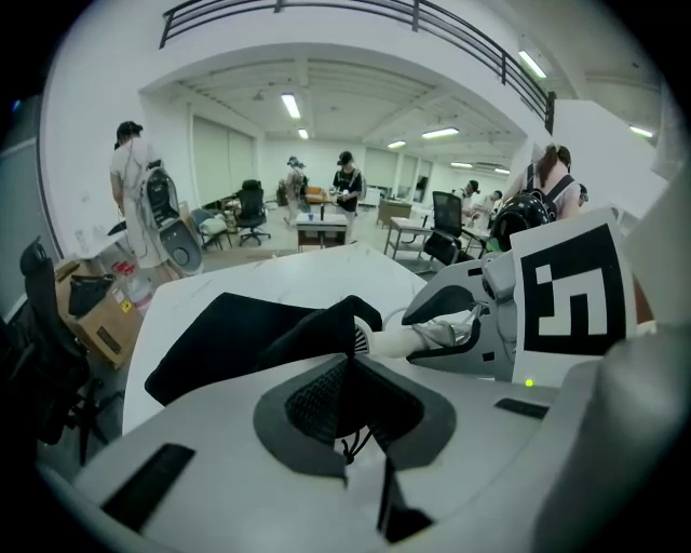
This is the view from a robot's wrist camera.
From where this photo was taken, how far away is the cloth bag at 231,335? Tell me briefly.
About 23.1 cm from the camera.
Of the point at 407,281 and the point at 284,240, which one is farther from the camera? Tell me briefly.
Farther: the point at 284,240
The point at 417,261 vs the point at 407,214: is the first one nearer the camera? Yes or no?
Yes.
I'm wondering how far the cloth bag at 231,335 is from the point at 275,314. Tell me briefly.
About 8.5 cm.
distance from the point at 420,312 to the point at 377,309? Tell me briefly.
It comes to 17.3 cm.
Range to the point at 275,314? Tell me briefly.
About 28.0 cm from the camera.
